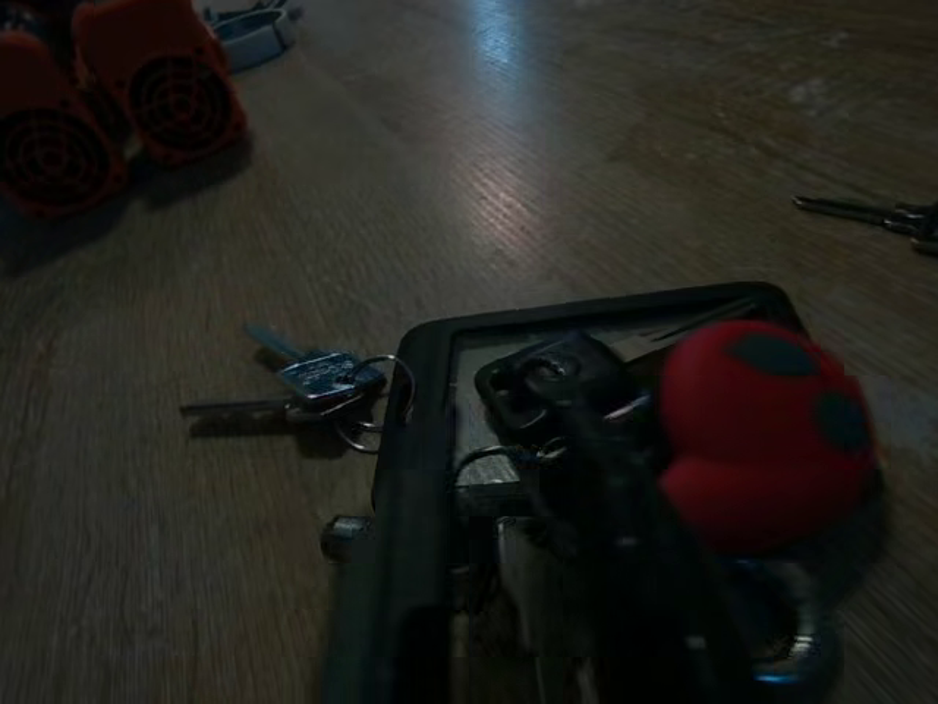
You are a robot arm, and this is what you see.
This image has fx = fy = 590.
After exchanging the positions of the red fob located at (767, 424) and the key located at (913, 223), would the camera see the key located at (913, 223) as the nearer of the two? Yes
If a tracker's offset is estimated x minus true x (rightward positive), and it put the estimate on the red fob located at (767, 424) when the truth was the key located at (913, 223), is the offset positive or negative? Negative
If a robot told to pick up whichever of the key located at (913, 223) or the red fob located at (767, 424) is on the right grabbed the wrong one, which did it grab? The red fob
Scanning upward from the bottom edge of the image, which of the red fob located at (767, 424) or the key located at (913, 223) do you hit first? The red fob
